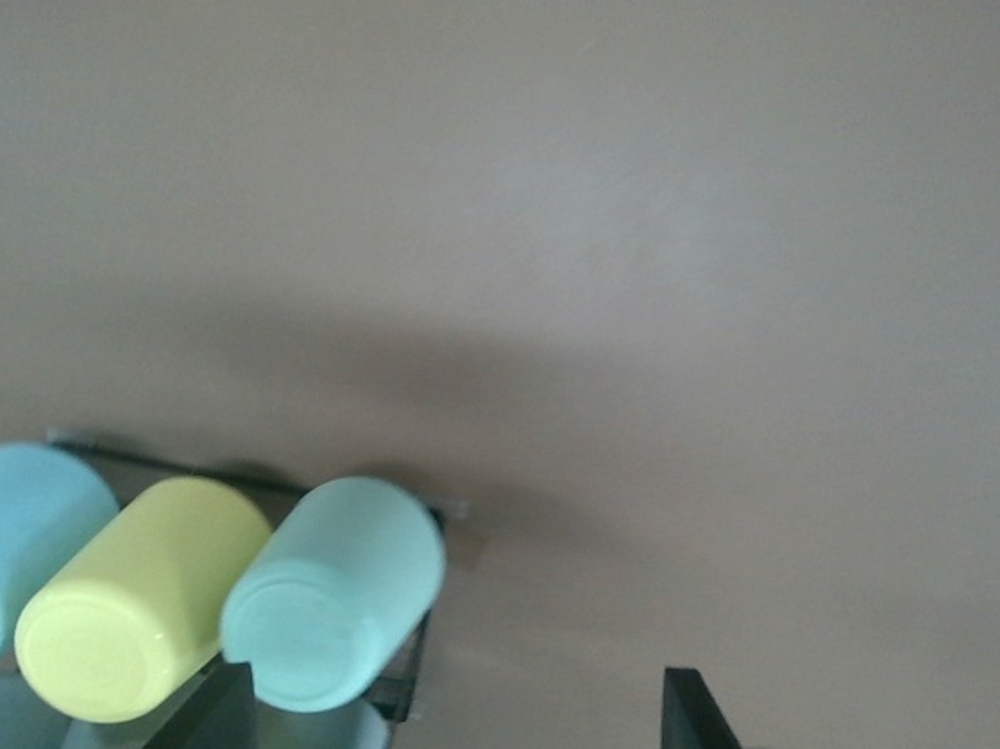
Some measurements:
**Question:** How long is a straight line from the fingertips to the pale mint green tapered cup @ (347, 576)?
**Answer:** Something like 9.5 cm.

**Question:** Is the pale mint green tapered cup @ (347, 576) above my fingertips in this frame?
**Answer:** Yes.

